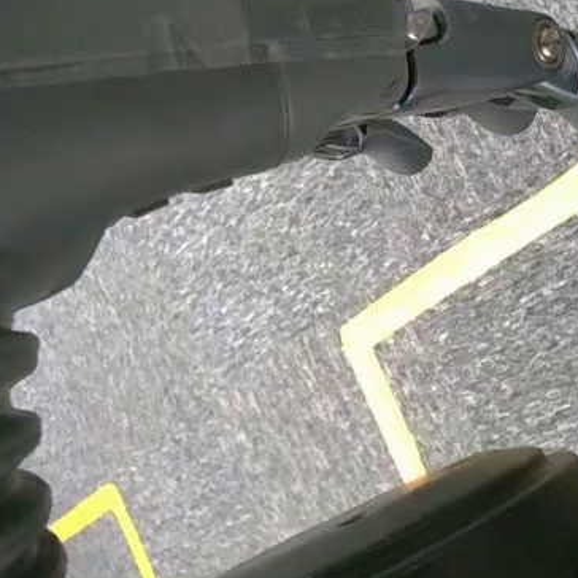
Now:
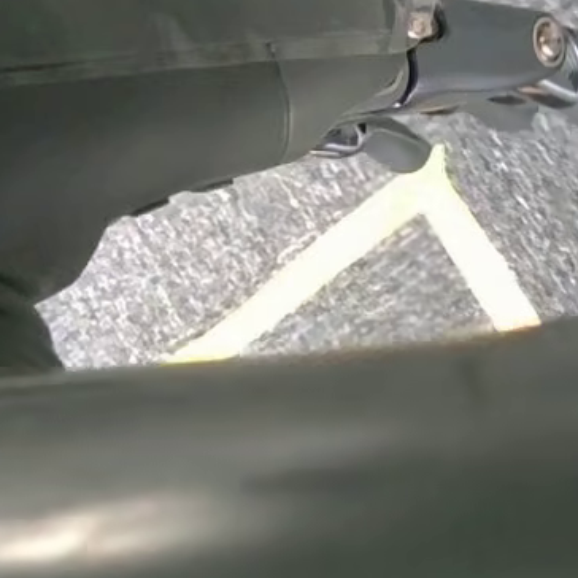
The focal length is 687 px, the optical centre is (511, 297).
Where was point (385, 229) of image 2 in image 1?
out of view
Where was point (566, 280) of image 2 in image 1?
out of view
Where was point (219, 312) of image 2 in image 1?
[518, 191]
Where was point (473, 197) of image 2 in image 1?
out of view
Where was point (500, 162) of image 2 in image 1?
out of view
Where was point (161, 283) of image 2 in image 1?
[453, 153]
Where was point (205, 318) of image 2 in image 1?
[501, 197]
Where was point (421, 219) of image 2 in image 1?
out of view
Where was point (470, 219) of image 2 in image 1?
out of view
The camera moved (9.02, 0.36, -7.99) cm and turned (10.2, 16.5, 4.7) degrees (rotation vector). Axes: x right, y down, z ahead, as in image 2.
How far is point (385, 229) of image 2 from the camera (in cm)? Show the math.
Same point in image 1: out of view, so can't triangulate
Depth by eye ≈ 45.6 cm
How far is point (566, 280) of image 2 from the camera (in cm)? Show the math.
Same point in image 1: out of view, so can't triangulate
Depth by eye ≈ 42.9 cm
